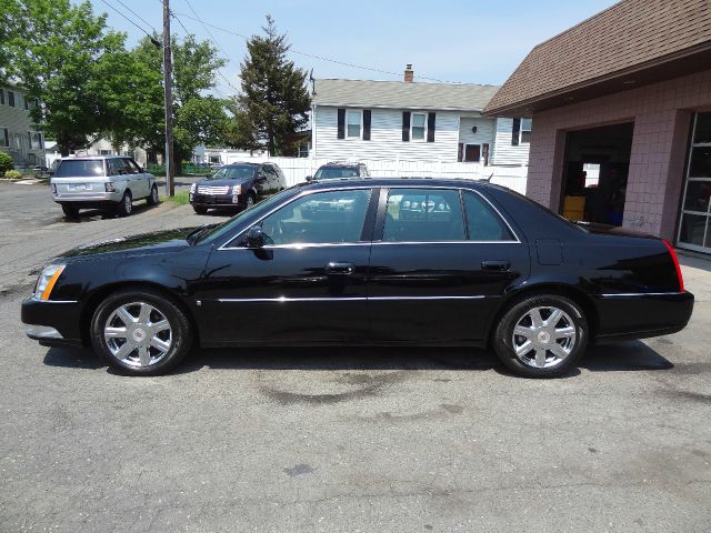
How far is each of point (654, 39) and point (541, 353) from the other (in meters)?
7.17

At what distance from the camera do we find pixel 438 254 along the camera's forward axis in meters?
4.20

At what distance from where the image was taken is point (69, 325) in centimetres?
419

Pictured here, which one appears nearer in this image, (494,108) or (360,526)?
(360,526)

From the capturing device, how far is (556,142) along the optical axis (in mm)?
13773

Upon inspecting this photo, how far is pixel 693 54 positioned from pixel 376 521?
26.9 feet

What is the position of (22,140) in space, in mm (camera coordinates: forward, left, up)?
(42344, 26706, 10121)

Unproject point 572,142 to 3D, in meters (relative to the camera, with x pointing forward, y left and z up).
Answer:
(15.83, -6.52, 3.72)

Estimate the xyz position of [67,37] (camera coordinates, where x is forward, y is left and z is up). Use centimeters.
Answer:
(3081, 1684, 1340)

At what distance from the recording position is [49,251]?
9766 millimetres

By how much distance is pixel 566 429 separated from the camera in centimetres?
349

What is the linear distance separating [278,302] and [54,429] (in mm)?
1711

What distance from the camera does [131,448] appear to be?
3211mm

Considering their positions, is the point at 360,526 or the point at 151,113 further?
the point at 151,113

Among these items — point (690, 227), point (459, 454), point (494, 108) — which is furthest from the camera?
point (494, 108)

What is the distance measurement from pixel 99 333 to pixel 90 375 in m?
0.37

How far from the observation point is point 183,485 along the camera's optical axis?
285cm

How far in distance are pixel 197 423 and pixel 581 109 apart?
11990 mm

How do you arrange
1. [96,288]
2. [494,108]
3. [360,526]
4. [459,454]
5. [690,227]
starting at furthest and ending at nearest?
[494,108] > [690,227] > [96,288] > [459,454] > [360,526]

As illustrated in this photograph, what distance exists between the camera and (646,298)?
4293mm

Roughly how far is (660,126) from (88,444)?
34.7ft

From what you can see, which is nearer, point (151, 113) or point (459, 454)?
point (459, 454)

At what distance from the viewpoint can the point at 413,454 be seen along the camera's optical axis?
10.4ft
